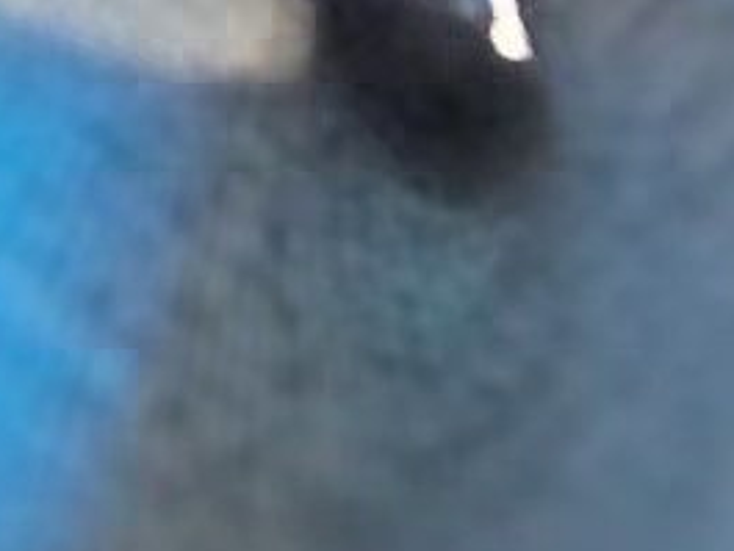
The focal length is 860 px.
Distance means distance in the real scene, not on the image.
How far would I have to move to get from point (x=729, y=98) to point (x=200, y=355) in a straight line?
47 millimeters
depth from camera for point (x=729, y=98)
70 millimeters
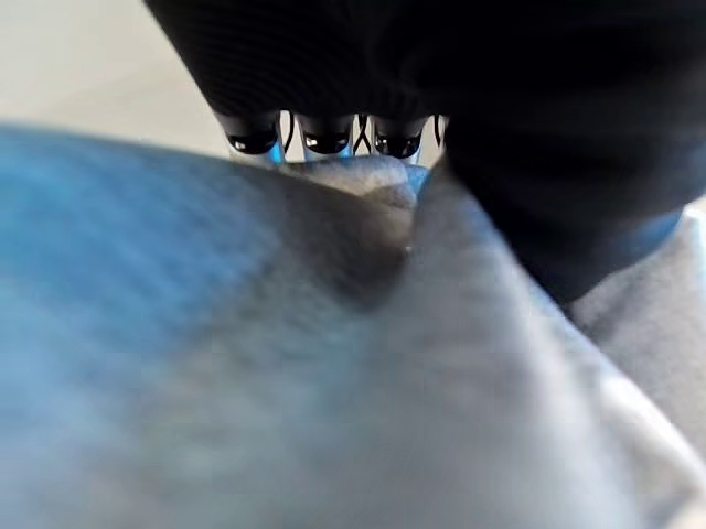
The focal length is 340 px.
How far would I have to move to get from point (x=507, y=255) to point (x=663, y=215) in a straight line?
34 millimeters
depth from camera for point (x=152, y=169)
74 millimeters
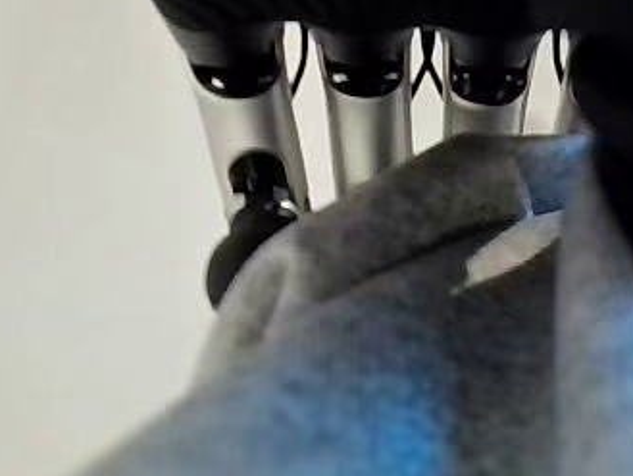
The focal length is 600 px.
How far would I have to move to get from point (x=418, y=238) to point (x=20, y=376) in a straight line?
534 millimeters
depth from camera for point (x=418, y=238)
100 millimeters
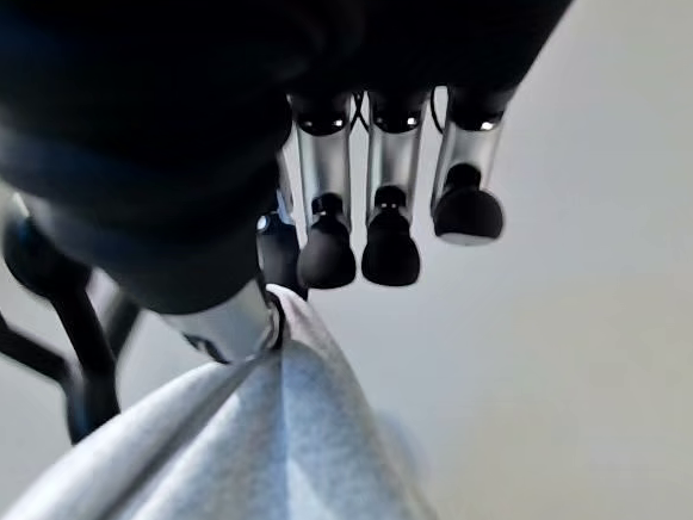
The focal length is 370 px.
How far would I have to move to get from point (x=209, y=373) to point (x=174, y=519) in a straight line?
33 millimeters
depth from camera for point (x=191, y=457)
84 millimeters
